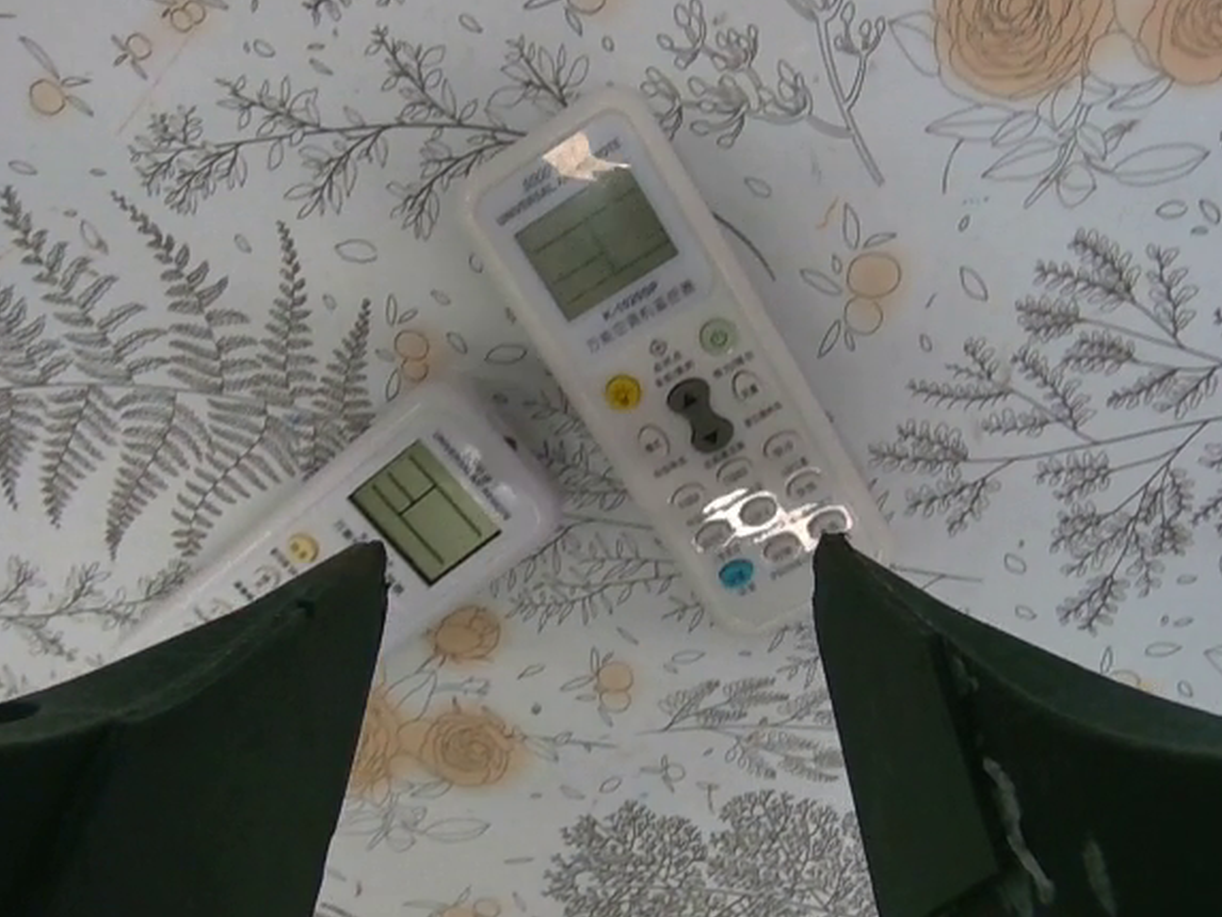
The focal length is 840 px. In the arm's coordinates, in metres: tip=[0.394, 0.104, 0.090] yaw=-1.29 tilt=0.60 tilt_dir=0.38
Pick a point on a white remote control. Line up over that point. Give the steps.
White remote control: pixel (613, 263)
Going straight down, the gripper lands at: (617, 474)
Gap right in the image: about -0.001 m
Gap up in the image: about 0.049 m
Image right, in the arm's axes = (cos(yaw), sin(yaw)) = (cos(-1.29), sin(-1.29)) = (0.277, -0.961)
Image up, in the arm's axes = (-sin(yaw), cos(yaw)) = (0.961, 0.277)
Move = gap right * image right + gap up * image up = -0.001 * (0.277, -0.961) + 0.049 * (0.961, 0.277) = (0.047, 0.015) m
Goal = tip + move = (0.394, 0.104) + (0.047, 0.015) = (0.441, 0.119) m
Length of the move = sqrt(0.047^2 + 0.015^2) = 0.049 m
Already lined up (within 0.02 m)? 0.049 >= 0.02, so no
